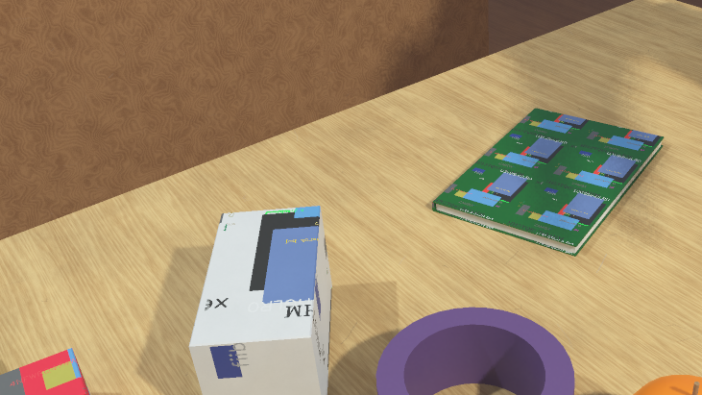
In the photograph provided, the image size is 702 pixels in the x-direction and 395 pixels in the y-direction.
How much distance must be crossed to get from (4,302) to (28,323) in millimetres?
38

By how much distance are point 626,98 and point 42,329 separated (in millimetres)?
553

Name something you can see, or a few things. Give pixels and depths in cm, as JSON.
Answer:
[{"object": "box", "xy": [265, 321], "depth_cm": 46.2}, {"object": "book", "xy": [550, 180], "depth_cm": 66.3}]

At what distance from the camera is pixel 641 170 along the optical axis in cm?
67.6

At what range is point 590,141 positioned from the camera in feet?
2.319

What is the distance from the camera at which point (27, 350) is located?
1.872 ft

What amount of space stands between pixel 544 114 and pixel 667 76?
0.515 feet

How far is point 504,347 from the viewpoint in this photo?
47.6 centimetres

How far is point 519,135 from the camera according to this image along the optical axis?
0.729 meters

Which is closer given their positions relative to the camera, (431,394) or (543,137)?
(431,394)

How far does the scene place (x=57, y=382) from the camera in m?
0.484

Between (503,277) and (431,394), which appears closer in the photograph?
(431,394)

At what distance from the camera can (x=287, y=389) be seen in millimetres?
471

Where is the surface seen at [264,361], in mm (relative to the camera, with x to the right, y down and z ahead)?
(-48, 91, 459)

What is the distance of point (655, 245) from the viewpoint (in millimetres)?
594

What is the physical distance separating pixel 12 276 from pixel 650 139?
53.1 centimetres

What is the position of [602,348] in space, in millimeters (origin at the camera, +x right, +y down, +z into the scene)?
(158, 95, 514)

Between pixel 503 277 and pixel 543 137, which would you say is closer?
pixel 503 277
